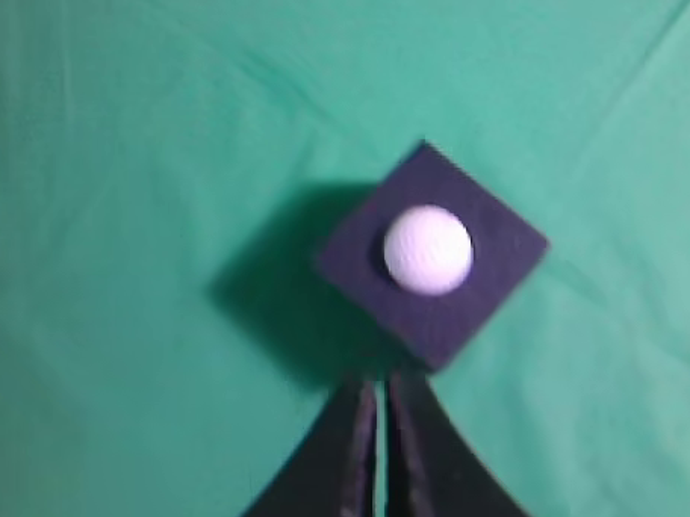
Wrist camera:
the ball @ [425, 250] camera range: 35.7 centimetres.
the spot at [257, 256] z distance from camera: 47.0 centimetres.
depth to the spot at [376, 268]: 37.7 centimetres.
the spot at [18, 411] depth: 47.7 centimetres.
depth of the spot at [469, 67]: 47.0 centimetres.
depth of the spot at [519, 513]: 7.9 centimetres.
